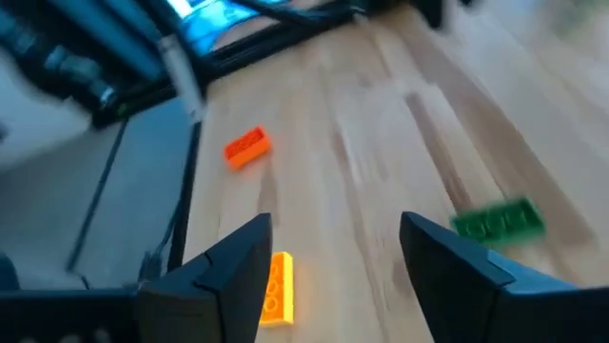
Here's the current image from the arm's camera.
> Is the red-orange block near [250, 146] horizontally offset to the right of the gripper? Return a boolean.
False
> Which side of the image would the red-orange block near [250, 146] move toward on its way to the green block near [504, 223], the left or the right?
Right
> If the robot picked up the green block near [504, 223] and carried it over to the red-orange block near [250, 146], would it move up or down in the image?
Up
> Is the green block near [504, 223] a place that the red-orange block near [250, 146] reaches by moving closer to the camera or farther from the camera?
Closer
